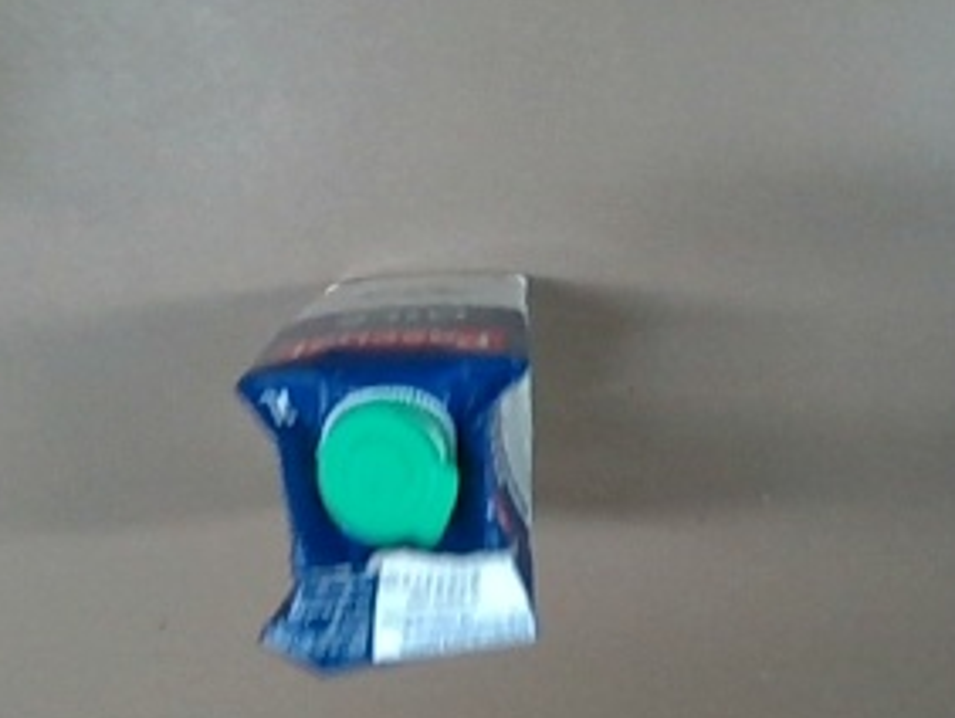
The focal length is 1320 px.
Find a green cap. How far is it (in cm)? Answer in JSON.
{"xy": [384, 462], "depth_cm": 30.1}
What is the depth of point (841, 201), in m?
0.485
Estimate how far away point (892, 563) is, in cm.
51.5
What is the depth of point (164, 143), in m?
0.485
